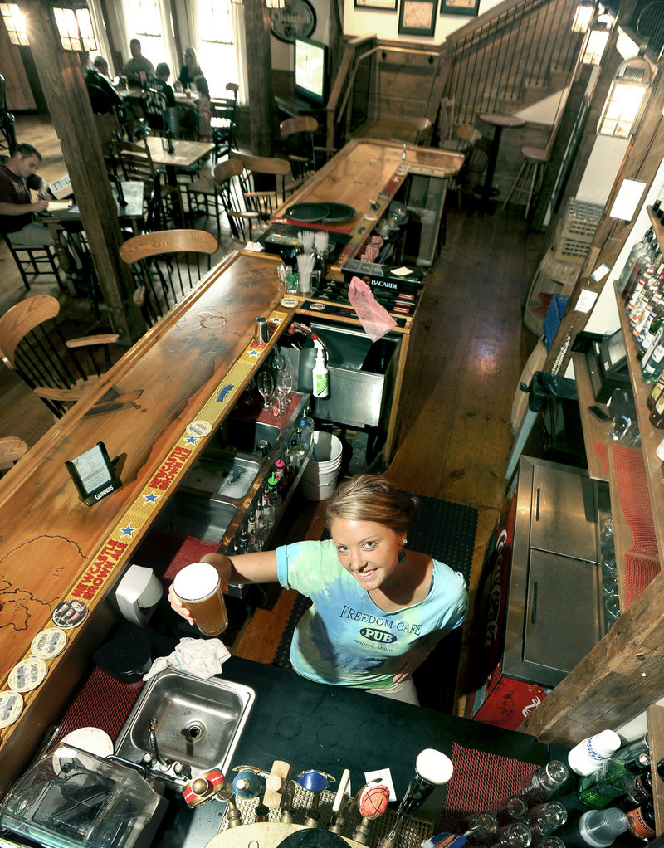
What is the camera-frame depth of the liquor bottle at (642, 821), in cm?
128.1
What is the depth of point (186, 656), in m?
1.627
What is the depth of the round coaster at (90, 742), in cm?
146.2
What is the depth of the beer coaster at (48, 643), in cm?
155.3
